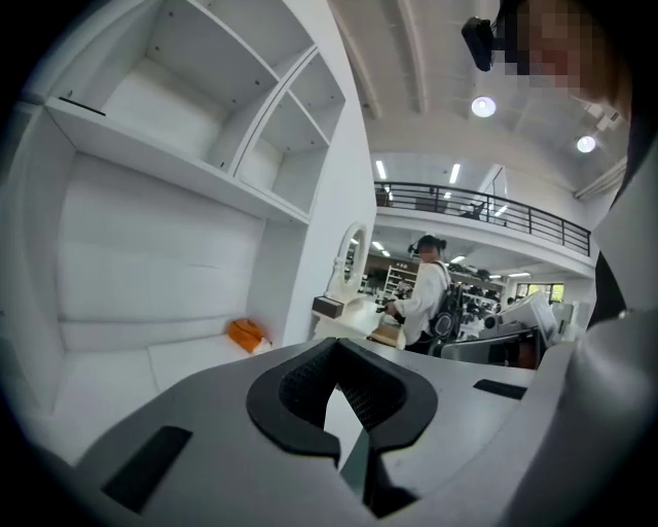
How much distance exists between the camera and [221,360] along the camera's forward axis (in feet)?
1.265

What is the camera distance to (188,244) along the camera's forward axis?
39.3cm

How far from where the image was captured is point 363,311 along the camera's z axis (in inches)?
55.23

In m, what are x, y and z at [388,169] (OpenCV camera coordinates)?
(1.700, -2.879, 4.161)

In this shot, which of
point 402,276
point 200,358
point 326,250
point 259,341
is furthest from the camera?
point 402,276

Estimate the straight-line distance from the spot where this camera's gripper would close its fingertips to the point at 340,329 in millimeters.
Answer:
1034

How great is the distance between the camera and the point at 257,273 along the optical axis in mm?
617

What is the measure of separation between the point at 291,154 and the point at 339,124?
24.5 centimetres

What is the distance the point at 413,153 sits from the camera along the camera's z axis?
143.79 inches

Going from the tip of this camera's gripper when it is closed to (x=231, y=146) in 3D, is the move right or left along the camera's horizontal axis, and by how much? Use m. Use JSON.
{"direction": "left", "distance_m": 0.244}

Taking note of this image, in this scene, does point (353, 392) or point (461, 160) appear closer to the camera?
point (353, 392)

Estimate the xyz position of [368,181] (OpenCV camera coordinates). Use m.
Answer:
(0.414, -0.937, 1.628)

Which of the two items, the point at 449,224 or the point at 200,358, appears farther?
the point at 449,224

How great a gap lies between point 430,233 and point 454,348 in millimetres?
3794

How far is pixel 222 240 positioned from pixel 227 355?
40.4 cm

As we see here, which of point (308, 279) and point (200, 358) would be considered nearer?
point (200, 358)

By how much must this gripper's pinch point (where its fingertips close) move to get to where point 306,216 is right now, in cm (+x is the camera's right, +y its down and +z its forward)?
(-9.2, -21.1, 39.2)

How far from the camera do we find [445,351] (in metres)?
0.123

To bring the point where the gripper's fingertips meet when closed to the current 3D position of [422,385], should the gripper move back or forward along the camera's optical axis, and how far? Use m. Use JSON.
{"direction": "back", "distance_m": 0.062}

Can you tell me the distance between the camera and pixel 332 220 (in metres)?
1.133

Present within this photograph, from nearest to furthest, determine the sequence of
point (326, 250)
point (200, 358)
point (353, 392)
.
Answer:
point (353, 392)
point (200, 358)
point (326, 250)

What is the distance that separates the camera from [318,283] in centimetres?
115.1

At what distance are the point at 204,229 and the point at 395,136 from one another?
5.161 metres

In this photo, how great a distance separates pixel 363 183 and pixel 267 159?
3.934 feet

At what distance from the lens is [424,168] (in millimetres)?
3719

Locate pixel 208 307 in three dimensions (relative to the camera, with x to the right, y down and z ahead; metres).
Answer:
(-0.461, 0.162, 0.478)

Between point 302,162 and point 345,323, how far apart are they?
990mm
